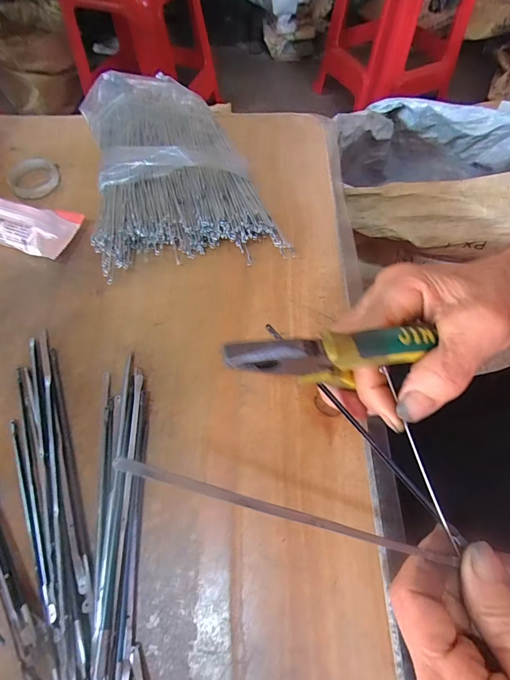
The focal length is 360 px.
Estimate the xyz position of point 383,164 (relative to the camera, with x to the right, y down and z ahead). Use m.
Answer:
(0.251, -0.342, 0.695)

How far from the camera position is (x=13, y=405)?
253mm

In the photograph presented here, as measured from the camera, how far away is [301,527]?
217mm

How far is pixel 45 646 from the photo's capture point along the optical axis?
186mm

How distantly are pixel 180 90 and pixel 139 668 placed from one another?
0.482 meters

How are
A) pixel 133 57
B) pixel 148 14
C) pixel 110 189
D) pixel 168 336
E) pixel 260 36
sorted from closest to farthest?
pixel 168 336, pixel 110 189, pixel 148 14, pixel 133 57, pixel 260 36

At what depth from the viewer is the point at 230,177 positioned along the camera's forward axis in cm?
32.9

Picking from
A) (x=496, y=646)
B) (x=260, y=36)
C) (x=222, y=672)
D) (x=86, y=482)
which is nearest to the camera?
(x=496, y=646)

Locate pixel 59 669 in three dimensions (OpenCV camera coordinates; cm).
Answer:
(-9.9, 16.7, 18.1)

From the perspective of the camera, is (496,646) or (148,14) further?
(148,14)

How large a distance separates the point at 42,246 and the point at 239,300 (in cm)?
17.4

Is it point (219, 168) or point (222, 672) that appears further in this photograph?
point (219, 168)

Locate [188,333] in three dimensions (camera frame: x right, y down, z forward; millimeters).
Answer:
(-52, -5, 281)

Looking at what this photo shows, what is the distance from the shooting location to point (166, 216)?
31.0 centimetres

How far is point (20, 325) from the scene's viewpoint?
284 millimetres

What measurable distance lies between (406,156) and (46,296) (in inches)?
27.12

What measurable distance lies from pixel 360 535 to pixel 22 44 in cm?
168.8

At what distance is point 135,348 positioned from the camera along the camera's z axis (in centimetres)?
27.3

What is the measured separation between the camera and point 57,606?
19.2cm

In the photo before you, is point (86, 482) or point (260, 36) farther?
point (260, 36)

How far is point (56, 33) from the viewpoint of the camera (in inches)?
53.55

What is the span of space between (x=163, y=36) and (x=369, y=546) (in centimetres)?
142.0

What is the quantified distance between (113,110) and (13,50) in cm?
131.2
